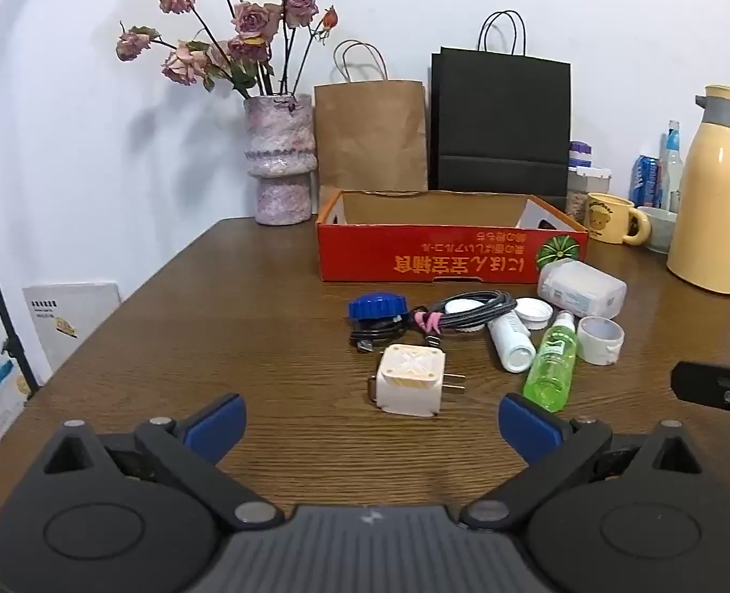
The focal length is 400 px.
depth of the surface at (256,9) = 0.466 meters
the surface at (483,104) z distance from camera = 0.623 meters
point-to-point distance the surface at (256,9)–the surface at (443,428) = 0.602 meters
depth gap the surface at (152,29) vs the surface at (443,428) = 0.274 meters
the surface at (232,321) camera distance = 0.392 meters
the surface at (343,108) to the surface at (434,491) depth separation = 0.485 meters
